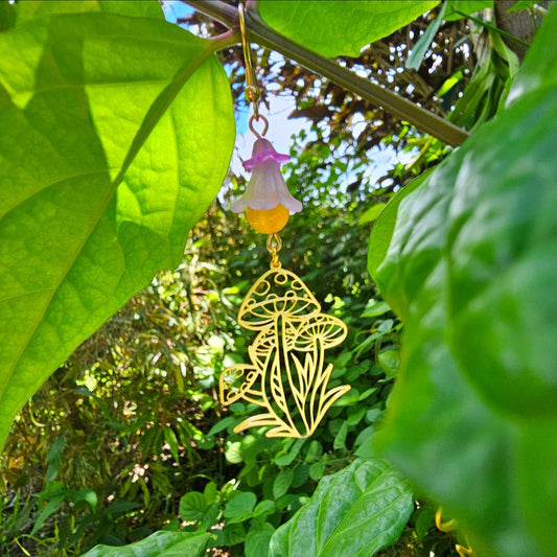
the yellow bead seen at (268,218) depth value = 210 mm
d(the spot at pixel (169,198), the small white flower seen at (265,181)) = 57 mm
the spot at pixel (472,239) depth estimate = 105 mm
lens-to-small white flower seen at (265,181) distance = 206 mm
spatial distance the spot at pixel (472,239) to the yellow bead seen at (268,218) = 109 mm
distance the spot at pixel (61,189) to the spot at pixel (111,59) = 23 mm
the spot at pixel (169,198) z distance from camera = 152 mm
